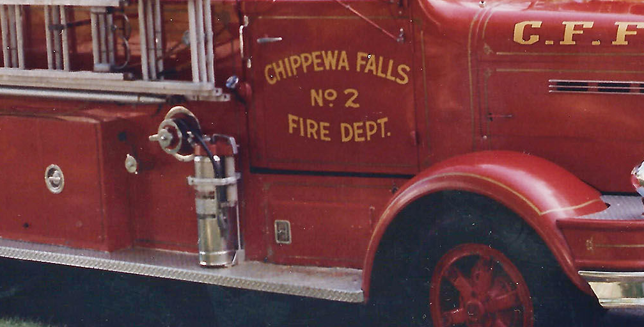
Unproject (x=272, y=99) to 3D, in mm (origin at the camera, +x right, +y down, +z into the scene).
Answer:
(-240, -312, 6608)

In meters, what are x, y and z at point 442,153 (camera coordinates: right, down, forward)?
(0.55, -0.05, 6.13)

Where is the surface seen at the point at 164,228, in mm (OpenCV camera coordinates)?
(-817, 333, 7045)

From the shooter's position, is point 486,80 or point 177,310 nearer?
point 486,80

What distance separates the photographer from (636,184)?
528 centimetres

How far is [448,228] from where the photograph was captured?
227 inches

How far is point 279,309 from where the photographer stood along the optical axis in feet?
24.9

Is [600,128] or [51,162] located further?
[51,162]

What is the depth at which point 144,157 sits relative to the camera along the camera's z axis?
7067 millimetres

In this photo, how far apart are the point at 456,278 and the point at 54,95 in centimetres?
249

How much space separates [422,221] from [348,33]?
99cm

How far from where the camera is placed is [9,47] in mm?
7316

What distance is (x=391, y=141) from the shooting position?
6.27 meters

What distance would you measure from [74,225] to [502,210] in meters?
2.55

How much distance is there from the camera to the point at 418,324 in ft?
19.4

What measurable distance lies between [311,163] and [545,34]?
1.36m

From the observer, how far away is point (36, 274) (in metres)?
8.48

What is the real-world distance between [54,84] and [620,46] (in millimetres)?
2993

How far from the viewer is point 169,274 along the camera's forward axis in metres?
6.65

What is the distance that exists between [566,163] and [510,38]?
59 cm

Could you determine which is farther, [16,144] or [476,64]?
[16,144]
